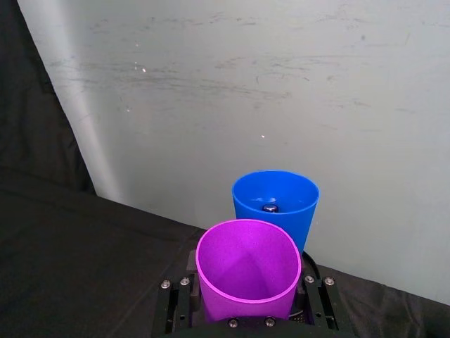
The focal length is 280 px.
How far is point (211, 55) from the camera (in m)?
0.612
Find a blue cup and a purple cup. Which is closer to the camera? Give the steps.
Blue cup: at (286, 191), depth ~ 22.8 cm
Purple cup: at (247, 260), depth ~ 15.4 cm
Comparison: 15.4 < 22.8
Answer: purple cup
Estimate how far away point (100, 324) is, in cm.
30.6
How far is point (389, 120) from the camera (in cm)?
51.7
